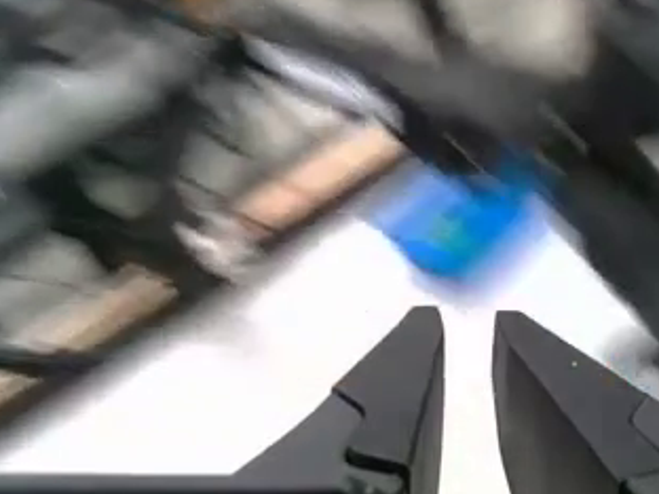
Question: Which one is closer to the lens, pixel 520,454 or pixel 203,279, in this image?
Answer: pixel 520,454

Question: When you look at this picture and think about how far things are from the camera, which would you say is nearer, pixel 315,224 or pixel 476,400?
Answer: pixel 476,400

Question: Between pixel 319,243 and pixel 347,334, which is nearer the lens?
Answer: pixel 347,334

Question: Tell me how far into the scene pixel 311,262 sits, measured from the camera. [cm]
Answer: around 81.8 cm

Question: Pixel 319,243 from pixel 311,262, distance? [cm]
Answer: around 3.6 cm

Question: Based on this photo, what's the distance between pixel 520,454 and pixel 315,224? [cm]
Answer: around 80.3 cm

